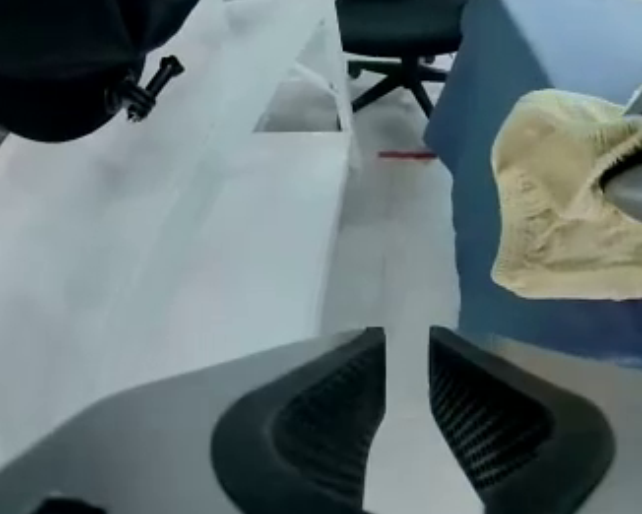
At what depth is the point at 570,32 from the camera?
0.20 m

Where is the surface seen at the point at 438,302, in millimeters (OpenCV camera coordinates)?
(303, 130, 761)

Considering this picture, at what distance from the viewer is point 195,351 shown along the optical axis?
676mm

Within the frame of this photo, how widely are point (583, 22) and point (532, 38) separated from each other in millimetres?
128

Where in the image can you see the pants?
(576,207)

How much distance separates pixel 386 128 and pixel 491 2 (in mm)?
759

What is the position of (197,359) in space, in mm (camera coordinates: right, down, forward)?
(-270, 227, 668)

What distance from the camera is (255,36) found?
388 mm

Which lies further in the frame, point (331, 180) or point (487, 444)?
point (331, 180)

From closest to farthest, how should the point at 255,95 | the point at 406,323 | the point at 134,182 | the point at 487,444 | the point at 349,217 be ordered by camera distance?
the point at 487,444, the point at 134,182, the point at 255,95, the point at 406,323, the point at 349,217

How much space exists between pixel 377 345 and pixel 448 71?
1.20m

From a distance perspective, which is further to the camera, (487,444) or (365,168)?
(365,168)

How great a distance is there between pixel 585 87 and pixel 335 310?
74.4cm

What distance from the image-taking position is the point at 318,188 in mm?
780

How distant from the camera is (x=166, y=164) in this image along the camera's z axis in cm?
28.2

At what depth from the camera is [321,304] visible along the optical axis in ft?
2.27

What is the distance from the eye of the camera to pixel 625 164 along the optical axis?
69mm

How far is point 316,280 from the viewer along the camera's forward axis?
683 mm
